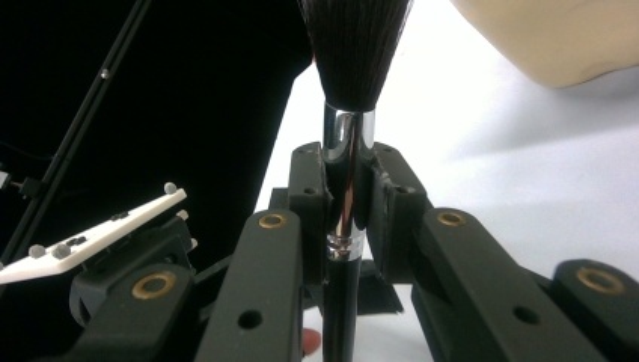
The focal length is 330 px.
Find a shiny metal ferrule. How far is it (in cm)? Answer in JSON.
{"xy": [348, 125], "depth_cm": 8.5}
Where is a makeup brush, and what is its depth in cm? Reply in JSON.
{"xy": [353, 26], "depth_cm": 6.9}
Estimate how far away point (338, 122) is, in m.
0.086
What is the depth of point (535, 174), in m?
0.178
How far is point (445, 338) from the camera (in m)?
0.062
